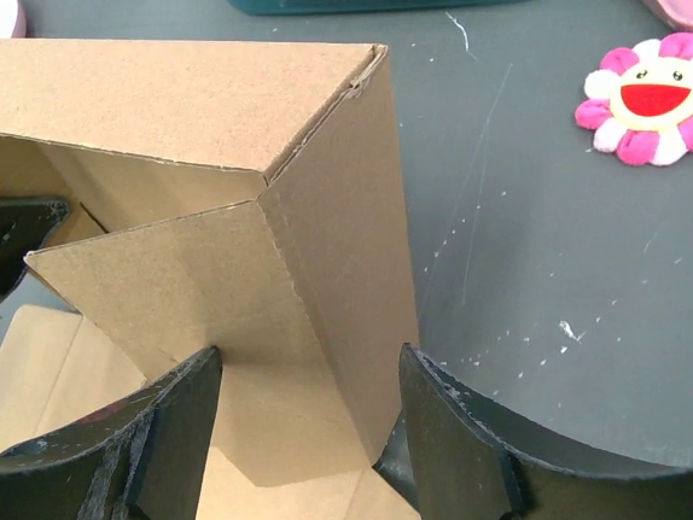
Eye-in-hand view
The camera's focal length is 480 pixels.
Q: As the picture shows it, must the flower be moved right or left so that it lines up with the unmoving gripper?
A: left
Q: In the picture, would the cardboard seen at [237, 169] be moved right or left to get to the flower?
A: right
Q: What depth direction, closer to the camera or farther from it, takes the flower to the cardboard seen at [237, 169]?
A: closer
